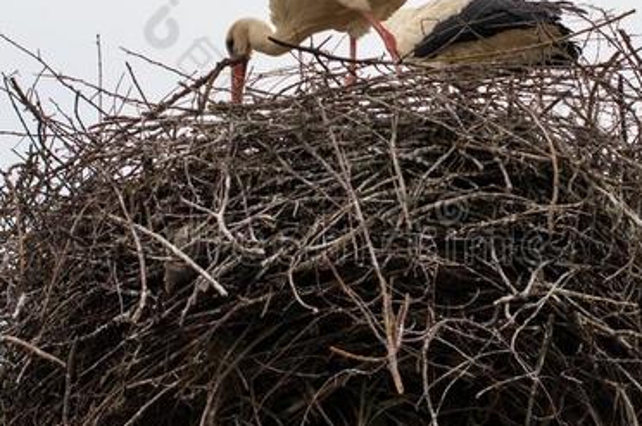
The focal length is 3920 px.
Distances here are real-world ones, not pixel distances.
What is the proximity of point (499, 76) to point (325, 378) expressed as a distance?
1.63m

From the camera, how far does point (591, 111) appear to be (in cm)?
1249

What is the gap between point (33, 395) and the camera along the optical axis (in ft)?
39.5

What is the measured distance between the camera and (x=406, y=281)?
11427mm

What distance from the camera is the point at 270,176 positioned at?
11863 mm

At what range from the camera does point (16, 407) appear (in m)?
12.1

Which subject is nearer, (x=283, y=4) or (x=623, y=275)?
(x=623, y=275)

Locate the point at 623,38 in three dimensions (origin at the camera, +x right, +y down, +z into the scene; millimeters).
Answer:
(1002, -577, 12975)

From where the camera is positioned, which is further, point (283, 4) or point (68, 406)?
point (283, 4)

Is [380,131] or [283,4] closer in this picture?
[380,131]

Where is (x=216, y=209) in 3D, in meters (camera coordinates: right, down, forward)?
(-0.31, -0.01, 11.60)

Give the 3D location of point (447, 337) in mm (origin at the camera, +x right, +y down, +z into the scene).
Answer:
(369, 362, 11416)

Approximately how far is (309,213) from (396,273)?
392mm

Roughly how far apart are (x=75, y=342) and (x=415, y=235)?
1.06m

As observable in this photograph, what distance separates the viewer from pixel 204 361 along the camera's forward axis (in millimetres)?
11230

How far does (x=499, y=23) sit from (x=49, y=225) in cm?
476

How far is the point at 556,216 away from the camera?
1155 cm

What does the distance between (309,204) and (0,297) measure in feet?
4.08

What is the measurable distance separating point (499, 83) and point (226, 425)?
1.68 m

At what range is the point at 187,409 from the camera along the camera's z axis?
1177 cm

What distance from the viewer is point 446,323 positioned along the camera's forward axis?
11167 mm
